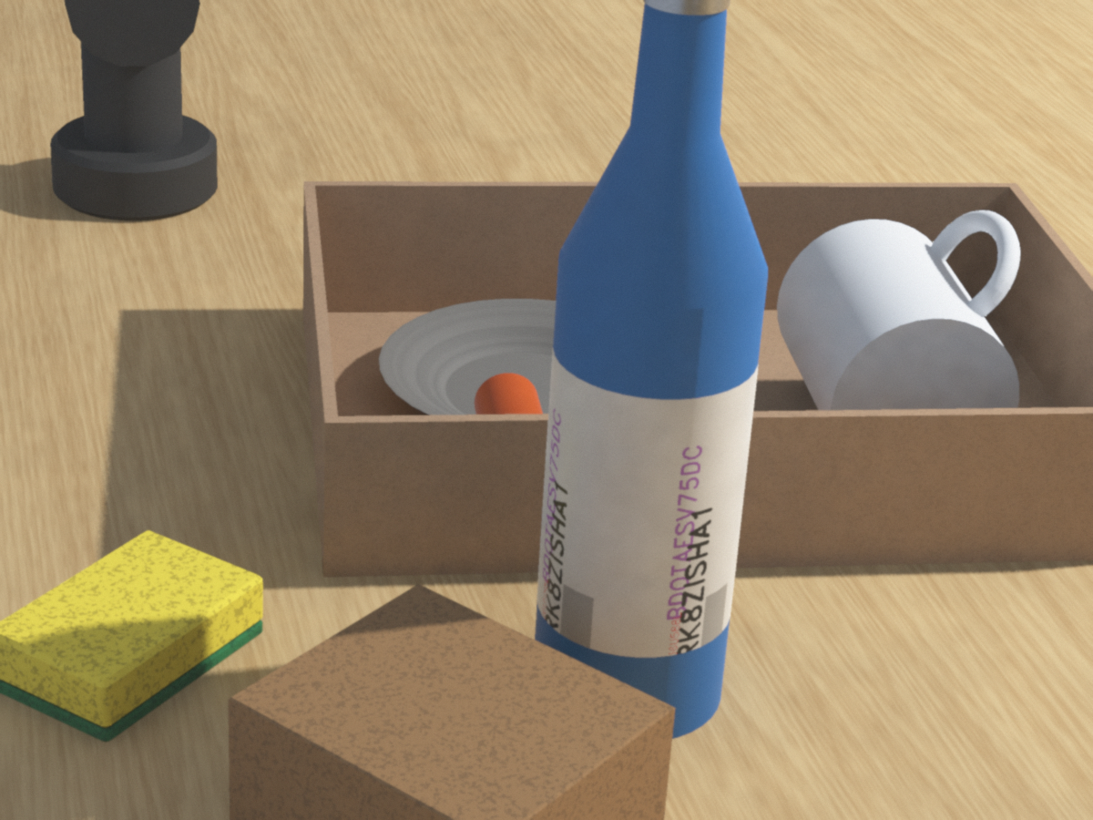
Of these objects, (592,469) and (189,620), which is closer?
(592,469)

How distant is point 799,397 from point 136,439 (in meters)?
0.328

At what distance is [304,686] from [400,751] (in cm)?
4.9

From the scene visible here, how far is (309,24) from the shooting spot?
1606mm

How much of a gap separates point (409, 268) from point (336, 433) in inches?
10.34

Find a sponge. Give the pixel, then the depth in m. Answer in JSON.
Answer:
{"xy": [127, 634], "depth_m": 0.865}

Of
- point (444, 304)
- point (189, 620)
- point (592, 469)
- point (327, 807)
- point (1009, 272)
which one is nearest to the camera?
point (327, 807)

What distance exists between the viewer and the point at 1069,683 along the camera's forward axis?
3.020 ft

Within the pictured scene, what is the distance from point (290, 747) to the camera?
2.474 feet

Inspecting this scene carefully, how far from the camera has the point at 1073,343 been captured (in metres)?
1.111

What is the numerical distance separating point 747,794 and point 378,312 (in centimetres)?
42.7

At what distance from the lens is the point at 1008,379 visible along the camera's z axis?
1028mm

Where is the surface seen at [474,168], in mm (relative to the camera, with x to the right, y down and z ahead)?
(-44, -149, 1381)

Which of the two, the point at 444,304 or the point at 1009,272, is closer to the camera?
the point at 1009,272

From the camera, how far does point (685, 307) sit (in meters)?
0.781

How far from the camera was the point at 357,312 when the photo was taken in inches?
46.66

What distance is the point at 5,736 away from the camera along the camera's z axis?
850mm

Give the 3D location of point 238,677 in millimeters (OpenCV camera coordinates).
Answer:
(-122, 106, 892)
